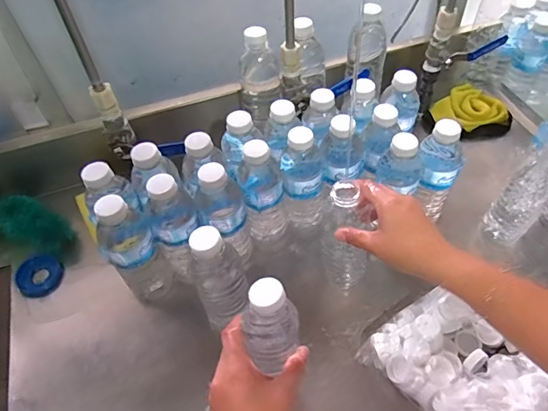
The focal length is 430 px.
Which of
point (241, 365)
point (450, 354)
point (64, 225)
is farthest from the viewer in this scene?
point (64, 225)

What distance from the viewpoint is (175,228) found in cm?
52.5

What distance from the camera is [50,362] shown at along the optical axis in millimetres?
550

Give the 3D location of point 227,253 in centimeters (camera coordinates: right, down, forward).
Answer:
(-4.9, 5.1, 46.3)

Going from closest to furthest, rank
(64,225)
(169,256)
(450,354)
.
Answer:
(450,354)
(169,256)
(64,225)

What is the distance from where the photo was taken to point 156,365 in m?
0.54

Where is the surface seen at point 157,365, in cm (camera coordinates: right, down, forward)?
(-14.0, 19.5, 54.0)

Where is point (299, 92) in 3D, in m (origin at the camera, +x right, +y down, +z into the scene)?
(0.037, -0.163, 0.623)

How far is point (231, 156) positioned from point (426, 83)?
37.9 cm

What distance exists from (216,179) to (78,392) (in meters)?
0.30

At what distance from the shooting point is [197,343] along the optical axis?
1.820 ft

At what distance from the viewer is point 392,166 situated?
22.10 inches

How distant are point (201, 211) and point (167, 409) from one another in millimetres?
233

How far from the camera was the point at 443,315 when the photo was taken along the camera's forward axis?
510mm

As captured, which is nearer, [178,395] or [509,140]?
[178,395]

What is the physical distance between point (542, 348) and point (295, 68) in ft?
1.47

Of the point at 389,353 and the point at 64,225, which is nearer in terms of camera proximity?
the point at 389,353

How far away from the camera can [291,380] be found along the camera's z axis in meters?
0.40

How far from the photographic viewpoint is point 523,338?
0.36 m

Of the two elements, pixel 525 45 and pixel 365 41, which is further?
pixel 525 45

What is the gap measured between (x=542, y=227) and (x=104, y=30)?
0.73 m

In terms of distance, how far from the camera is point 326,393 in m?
0.51

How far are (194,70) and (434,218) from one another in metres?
0.46
